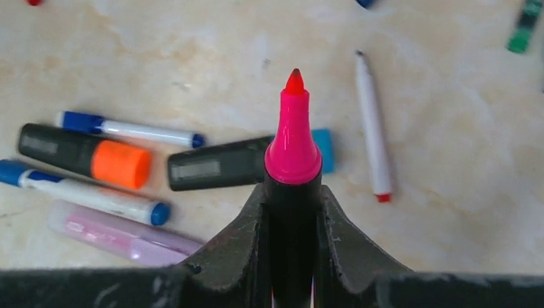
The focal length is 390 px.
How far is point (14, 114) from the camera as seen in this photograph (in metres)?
0.310

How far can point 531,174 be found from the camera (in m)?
0.193

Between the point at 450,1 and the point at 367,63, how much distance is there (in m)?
0.057

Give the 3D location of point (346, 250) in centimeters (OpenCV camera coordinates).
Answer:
(1.6, 2.1, 8.4)

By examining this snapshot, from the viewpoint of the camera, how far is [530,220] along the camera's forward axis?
0.633ft

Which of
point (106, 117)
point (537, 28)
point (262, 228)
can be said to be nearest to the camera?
point (262, 228)

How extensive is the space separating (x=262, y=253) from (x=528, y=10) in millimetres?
194

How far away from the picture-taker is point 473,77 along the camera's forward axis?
20.3cm

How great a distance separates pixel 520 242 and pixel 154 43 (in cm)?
25.4

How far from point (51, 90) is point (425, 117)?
0.866ft

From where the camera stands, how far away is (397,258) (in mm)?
216

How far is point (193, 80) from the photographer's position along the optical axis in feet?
0.853

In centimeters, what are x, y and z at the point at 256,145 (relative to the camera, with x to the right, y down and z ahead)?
(-0.8, -0.5, 22.9)

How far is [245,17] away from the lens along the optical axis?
248 mm

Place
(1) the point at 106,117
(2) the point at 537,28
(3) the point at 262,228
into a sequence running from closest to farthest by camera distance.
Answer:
(3) the point at 262,228
(2) the point at 537,28
(1) the point at 106,117

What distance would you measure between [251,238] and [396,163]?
0.146m

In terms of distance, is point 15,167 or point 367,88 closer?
point 367,88

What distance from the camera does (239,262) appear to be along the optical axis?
0.078 m

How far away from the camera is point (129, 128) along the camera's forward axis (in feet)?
0.869

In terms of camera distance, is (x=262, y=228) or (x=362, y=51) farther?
(x=362, y=51)

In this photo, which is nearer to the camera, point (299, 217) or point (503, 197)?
point (299, 217)

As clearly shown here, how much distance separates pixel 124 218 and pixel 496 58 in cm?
24.4

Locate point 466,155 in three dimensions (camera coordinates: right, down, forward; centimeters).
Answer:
(10.6, 0.1, 20.4)
